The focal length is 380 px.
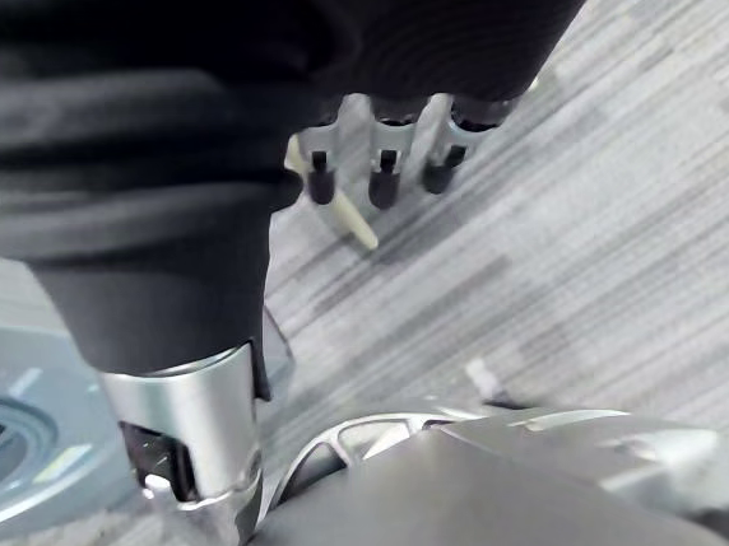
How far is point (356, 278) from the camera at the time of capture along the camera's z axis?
2.022 feet

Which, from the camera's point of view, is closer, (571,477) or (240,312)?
(240,312)

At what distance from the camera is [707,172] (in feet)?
1.619

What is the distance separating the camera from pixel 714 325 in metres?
0.452

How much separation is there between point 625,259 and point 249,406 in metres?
0.544

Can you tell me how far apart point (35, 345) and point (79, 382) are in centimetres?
6.0

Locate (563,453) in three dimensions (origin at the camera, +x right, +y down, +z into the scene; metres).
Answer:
(0.062, 0.056, 0.120)

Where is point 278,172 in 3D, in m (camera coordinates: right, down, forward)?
(-0.014, -0.016, 0.063)

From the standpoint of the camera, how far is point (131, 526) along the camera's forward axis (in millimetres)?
658

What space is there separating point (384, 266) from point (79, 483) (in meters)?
0.479

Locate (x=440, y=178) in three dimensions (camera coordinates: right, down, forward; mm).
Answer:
(37, -46, 196)

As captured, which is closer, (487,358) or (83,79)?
(83,79)

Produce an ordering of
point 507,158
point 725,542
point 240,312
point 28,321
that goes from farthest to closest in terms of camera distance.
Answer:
point 507,158 > point 28,321 > point 725,542 > point 240,312

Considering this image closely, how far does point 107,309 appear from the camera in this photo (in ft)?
0.191

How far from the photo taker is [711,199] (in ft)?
1.592

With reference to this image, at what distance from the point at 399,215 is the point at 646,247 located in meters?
0.318

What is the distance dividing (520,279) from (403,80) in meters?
0.491

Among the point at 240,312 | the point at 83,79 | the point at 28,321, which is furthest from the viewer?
the point at 28,321

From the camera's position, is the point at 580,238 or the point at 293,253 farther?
the point at 293,253

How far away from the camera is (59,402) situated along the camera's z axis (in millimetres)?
304

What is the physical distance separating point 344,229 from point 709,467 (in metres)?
0.542

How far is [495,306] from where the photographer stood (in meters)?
0.535

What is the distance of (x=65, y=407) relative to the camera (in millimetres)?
311
